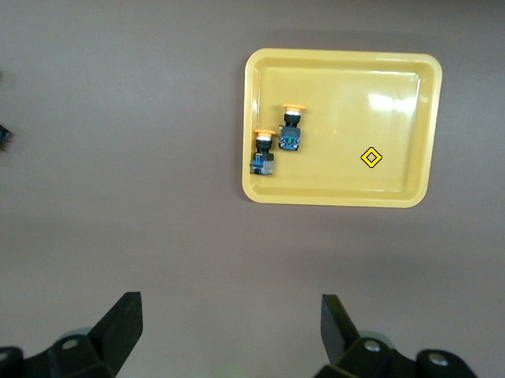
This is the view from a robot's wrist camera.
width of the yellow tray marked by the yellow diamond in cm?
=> I'd put it at 33.5 centimeters.
